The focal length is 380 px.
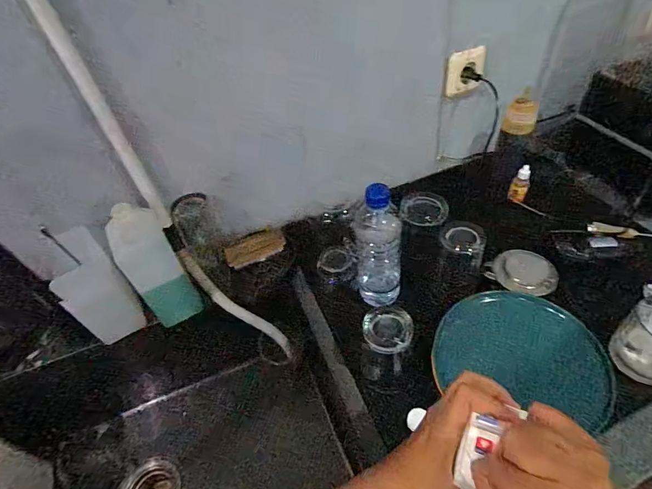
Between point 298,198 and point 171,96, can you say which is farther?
point 298,198

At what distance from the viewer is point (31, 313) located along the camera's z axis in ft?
1.974

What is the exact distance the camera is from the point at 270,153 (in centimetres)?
73.6

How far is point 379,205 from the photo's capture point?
494 millimetres

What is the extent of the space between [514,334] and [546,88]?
0.602 m

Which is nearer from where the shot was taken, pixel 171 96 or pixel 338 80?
pixel 171 96

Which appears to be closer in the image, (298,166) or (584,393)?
(584,393)

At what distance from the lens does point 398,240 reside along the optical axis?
52.3 cm

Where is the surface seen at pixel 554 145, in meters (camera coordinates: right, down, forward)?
(0.511, -0.222, 0.833)

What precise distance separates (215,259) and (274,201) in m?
0.171

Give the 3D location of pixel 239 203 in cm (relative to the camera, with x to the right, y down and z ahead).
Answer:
(-16.4, -7.9, 73.4)

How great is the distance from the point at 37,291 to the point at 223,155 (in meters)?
0.348

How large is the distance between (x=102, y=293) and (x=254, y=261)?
23.9cm

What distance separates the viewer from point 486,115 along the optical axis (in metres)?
0.803

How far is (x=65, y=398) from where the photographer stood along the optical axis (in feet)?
2.242

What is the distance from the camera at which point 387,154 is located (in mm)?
827

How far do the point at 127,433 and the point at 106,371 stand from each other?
0.129 meters

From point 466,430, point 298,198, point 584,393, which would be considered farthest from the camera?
point 298,198

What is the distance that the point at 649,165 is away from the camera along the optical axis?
27.88 inches

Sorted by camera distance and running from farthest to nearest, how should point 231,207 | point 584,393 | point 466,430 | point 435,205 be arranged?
point 231,207
point 435,205
point 584,393
point 466,430

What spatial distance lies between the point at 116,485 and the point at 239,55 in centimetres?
78.6

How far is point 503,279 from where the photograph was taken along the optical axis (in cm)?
59.8

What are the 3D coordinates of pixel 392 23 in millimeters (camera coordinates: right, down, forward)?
(122, -402, 686)
